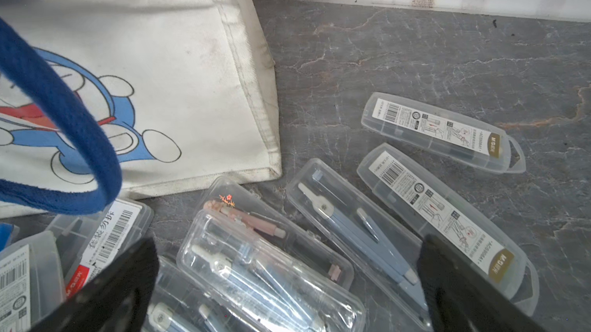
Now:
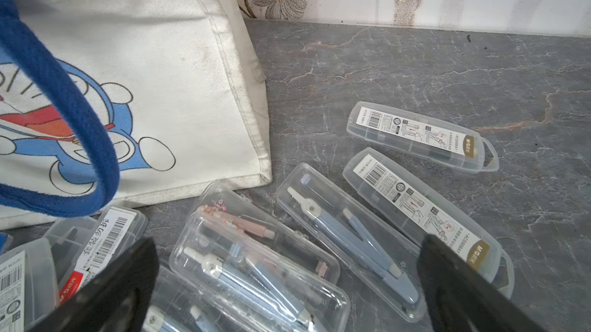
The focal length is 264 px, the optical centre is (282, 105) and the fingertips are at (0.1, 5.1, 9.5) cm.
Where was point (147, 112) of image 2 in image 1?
[150, 105]
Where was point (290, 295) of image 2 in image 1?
[302, 300]
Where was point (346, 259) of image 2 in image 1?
[360, 262]
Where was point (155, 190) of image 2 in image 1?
[161, 181]
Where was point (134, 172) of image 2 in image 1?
[138, 163]
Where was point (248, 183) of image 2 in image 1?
[257, 177]
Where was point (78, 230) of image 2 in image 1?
[82, 221]
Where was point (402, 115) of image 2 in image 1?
[422, 108]
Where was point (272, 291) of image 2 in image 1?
[283, 296]
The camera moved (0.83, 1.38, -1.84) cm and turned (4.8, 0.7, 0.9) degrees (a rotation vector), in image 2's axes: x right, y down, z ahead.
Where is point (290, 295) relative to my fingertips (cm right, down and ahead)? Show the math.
Match in image 1: (302, 300)
Lens distortion: small
With the camera's turn undone = (302, 300) rotated by (-4.8, -0.7, -0.9) degrees = (303, 336)
Shift in y = 336 − 295 = 41 px
Pixels from centre = 336 − 105 = 231 px
Depth = (focal length × move down − pixels from centre × move ahead) ÷ shift = (264 × 1.38 − 231 × (-1.84)) ÷ 41 = (364.32 − (-425.04)) ÷ 41 = 789.36 ÷ 41 = 19.3 cm
Right of the camera ≈ 0.6 cm
Down from the camera ≈ 13.0 cm
Offset = (right, down, depth) − fingertips = (0.6, 13.0, 19.3) − (0.1, 5.1, 9.5) = (0.5, 7.9, 9.8) cm
Between the fingers? no
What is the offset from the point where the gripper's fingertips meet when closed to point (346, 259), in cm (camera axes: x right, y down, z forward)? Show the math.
Match in image 1: (360, 262)
Lens distortion: small
With the camera's turn undone = (360, 262) rotated by (-4.8, -0.7, -0.9) degrees = (364, 292)
Shift in y = 292 − 259 = 33 px
Pixels from centre = 292 − 105 = 187 px
Depth = (focal length × move down − pixels from centre × move ahead) ÷ shift = (264 × 1.38 − 187 × (-1.84)) ÷ 33 = (364.32 − (-344.08)) ÷ 33 = 708.4 ÷ 33 = 21.5 cm
Right of the camera ≈ 5.2 cm
Down from the camera ≈ 11.8 cm
Offset = (right, down, depth) − fingertips = (5.2, 11.8, 21.5) − (0.1, 5.1, 9.5) = (5.1, 6.7, 12.0) cm
Between the fingers? no
